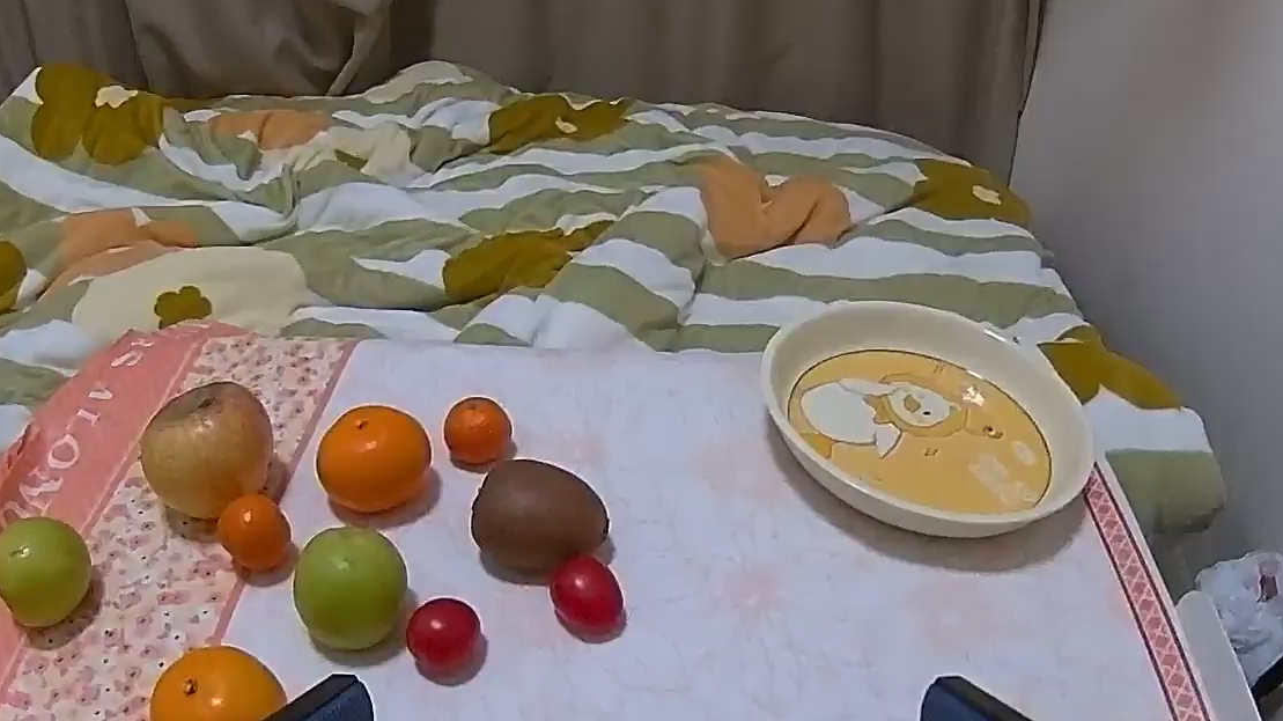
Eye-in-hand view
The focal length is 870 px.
If I push the bowl at [920, 417] from its left side, will it move toward the centre or away from the centre of the photo?
=> away from the centre
Would the bowl at [920, 417] be right of centre in a horizontally flipped copy of this image?
=> no
